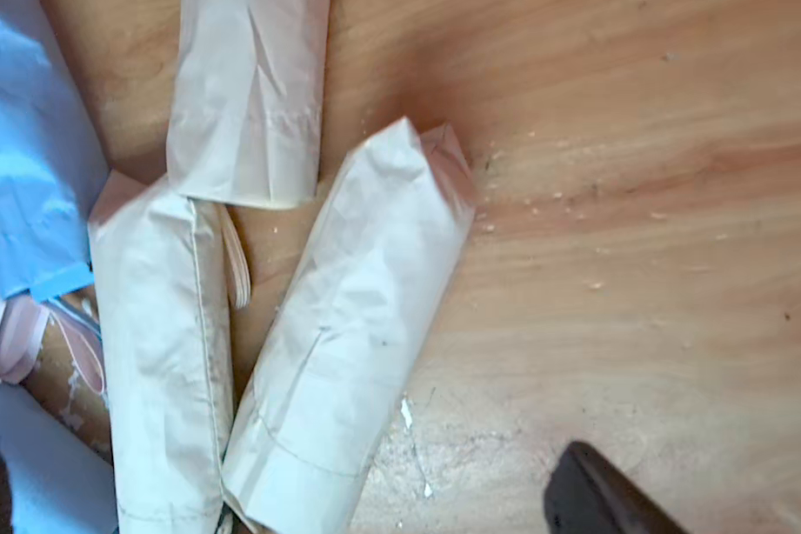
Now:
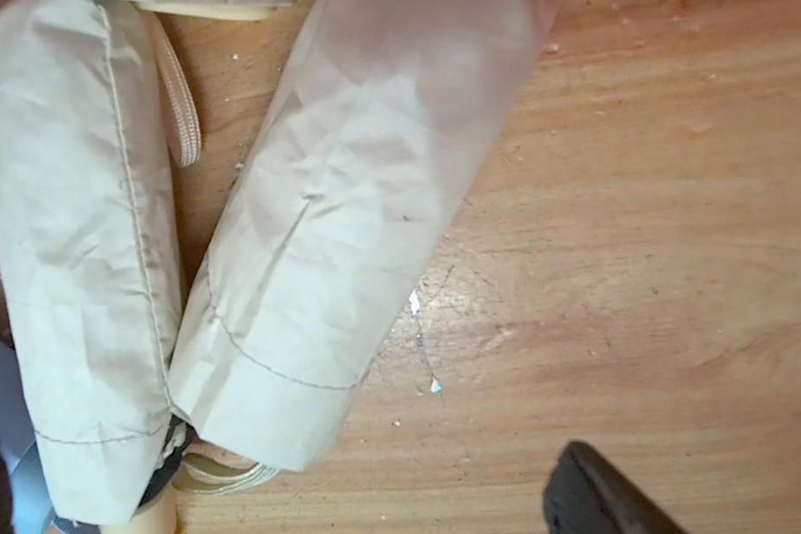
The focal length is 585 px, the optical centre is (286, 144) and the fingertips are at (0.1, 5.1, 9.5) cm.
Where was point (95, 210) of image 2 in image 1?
[178, 337]
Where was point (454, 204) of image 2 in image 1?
[420, 334]
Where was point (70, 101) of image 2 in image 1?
[167, 261]
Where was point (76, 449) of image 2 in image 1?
[152, 525]
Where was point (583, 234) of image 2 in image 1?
[525, 363]
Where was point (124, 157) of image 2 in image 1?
[199, 300]
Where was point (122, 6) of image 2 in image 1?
[204, 201]
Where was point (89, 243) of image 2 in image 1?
[172, 361]
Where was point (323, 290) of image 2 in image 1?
[332, 395]
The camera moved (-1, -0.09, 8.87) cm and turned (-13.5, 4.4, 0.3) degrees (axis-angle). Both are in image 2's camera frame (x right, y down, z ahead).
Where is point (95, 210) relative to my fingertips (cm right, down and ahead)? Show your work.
Match in image 1: (178, 337)
Lens distortion: small
Corrected for the turn = (178, 337) rotated by (13.5, -4.4, -0.3) degrees = (138, 195)
Shift in x = 138 - 95 = 43 px
Pixels from centre = 138 - 286 = -148 px
Depth = (focal length * move right - pixels from centre * move ahead) / shift = (585 * (-1) - (-148) * 8.87) / 43 = (-585 - (-1312.76)) / 43 = 727.76 / 43 = 16.9 cm
Right of the camera = (x - centre x) * depth / focal length = (95 - 286) * 16.9 / 585 = -5.5 cm
Down from the camera = (y - centre y) * depth / focal length = (210 - 144) * 16.9 / 585 = 1.9 cm
From the fingertips = (right, down, depth) - fingertips = (-5.5, 1.9, 16.9) - (0.1, 5.1, 9.5) = (-5.6, -3.2, 7.4) cm
Between the fingers? no
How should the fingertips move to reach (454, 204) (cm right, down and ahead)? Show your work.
Match in image 1: (420, 334)
Lens distortion: small
Corrected for the turn = (420, 334) rotated by (13.5, -4.4, -0.3) degrees = (369, 188)
Shift in x = 369 - 454 = -85 px
Pixels from centre = 369 - 286 = 83 px
Depth = (focal length * move right - pixels from centre * move ahead) / shift = (585 * (-1) - 83 * 8.87) / (-85) = (-585 - 736.21) / (-85) = -1321.21 / (-85) = 15.5 cm
Right of the camera = (x - centre x) * depth / focal length = (454 - 286) * 15.5 / 585 = 4.5 cm
Down from the camera = (y - centre y) * depth / focal length = (204 - 144) * 15.5 / 585 = 1.6 cm
From the fingertips = (right, down, depth) - fingertips = (4.5, 1.6, 15.5) - (0.1, 5.1, 9.5) = (4.4, -3.5, 6.0) cm
Between the fingers? no
